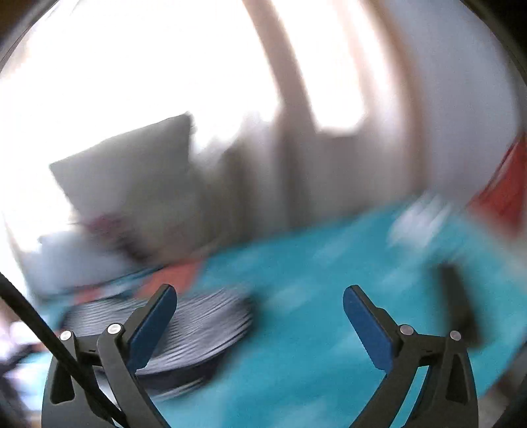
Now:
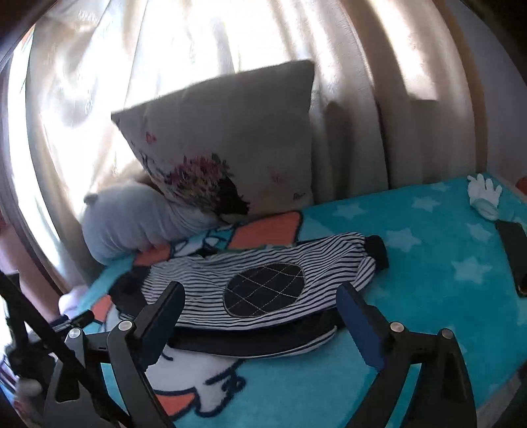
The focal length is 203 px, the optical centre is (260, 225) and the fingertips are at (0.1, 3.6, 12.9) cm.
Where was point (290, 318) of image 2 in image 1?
[173, 366]
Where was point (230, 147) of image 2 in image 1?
[128, 202]
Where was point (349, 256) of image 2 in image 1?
[221, 313]
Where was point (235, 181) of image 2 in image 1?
[137, 232]
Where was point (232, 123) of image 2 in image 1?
[127, 180]
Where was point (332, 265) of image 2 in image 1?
[208, 320]
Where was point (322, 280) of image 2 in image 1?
[196, 335]
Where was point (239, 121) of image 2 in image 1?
[131, 178]
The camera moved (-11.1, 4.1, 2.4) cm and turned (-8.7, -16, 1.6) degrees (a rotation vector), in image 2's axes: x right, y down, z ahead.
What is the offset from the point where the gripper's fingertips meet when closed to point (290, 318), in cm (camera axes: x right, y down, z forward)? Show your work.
Same point in image 1: (173, 366)
Lens distortion: too large to triangulate
Depth ≈ 18.9 cm
Right of the camera ≈ 3.0 cm
Down from the camera ≈ 9.4 cm
Offset = (right, down, depth) − fingertips = (3.0, 9.4, 18.9) − (0.1, 3.6, 12.9) = (2.9, 5.8, 6.0) cm
Would closing now pinch that exact spot? no
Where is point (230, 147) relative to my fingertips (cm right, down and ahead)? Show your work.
Same point in image 1: (128, 202)
Lens distortion: too large to triangulate
Depth ≈ 28.9 cm
Right of the camera ≈ -4.5 cm
Down from the camera ≈ -11.9 cm
Offset = (right, down, depth) − fingertips = (-4.5, -11.9, 28.9) − (0.1, 3.6, 12.9) = (-4.6, -15.5, 16.0) cm
Would closing now pinch that exact spot? no
